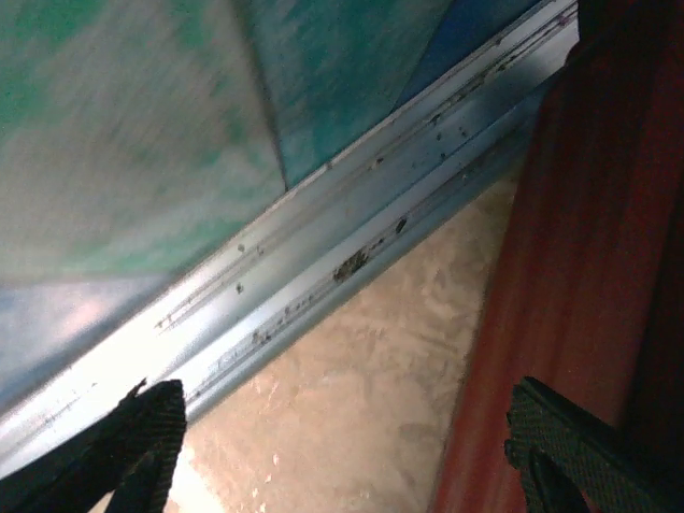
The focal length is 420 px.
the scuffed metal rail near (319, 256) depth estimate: 22 cm.
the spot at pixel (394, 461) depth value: 20 cm.
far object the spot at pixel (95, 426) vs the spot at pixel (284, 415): The spot at pixel (284, 415).
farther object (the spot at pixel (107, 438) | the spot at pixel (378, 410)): The spot at pixel (378, 410).
